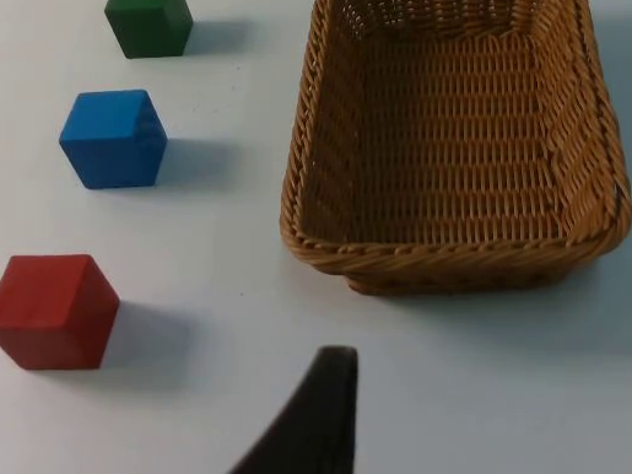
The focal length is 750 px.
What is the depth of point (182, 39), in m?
0.642
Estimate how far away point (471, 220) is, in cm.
49.2
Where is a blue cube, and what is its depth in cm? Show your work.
Location: (113, 139)
Edges: (60, 142), (166, 136)
Span in the image = √((166 − 60)² + (142 − 136)²) = 106 px
Real span ≈ 7.5 cm
Depth = focal length × real span ÷ span in the image = 750 × 7.5 ÷ 106 = 53.1 cm
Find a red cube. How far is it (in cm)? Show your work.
Location: (57, 302)
Edges: (57, 256), (57, 369)
Span in the image = 369 − 256 = 113 px
Real span ≈ 6.7 cm
Depth = focal length × real span ÷ span in the image = 750 × 6.7 ÷ 113 = 44.5 cm
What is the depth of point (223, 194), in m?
0.532
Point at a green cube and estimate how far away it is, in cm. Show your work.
Location: (146, 10)
Edges: (107, 18), (189, 13)
Span in the image = √((189 − 107)² + (18 − 13)²) = 82 px
Real span ≈ 6.8 cm
Depth = focal length × real span ÷ span in the image = 750 × 6.8 ÷ 82 = 62.2 cm
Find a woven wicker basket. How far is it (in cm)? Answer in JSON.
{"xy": [457, 163], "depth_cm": 52.7}
